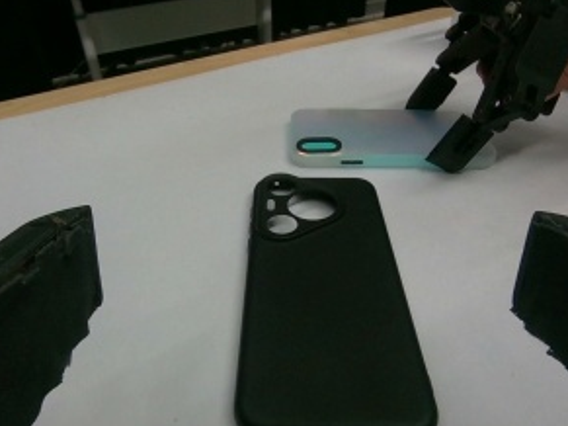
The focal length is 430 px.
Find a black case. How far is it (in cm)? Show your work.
Location: (332, 305)
Opposite edges: (244, 308), (406, 308)
Apparent span = 406 - 244 = 162 px
Actual span ≈ 7.5 cm
Distance = focal length × actual span / apparent span = 430 × 7.5 / 162 = 19.9 cm
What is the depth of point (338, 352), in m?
0.178
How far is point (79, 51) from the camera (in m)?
1.615
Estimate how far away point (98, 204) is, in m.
0.277
